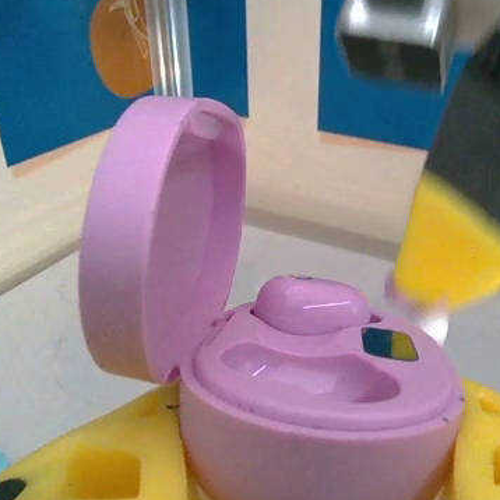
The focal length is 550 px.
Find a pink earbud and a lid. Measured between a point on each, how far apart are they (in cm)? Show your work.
Pink earbud: at (300, 305), depth ~ 8.7 cm
Lid: at (141, 277), depth ~ 6.3 cm
Gap in the image plane ~ 1.9 cm
Depth gap = 8.7 - 6.3 = 2.4 cm
Distance = sqrt(gap in the image plane**2 + depth gap**2) = sqrt(1.9**2 + 2.4**2) = 3.1 cm
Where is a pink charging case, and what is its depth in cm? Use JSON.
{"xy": [321, 409], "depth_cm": 6.2}
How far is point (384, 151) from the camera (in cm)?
72.0
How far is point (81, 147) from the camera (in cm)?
70.6
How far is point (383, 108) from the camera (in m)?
0.698
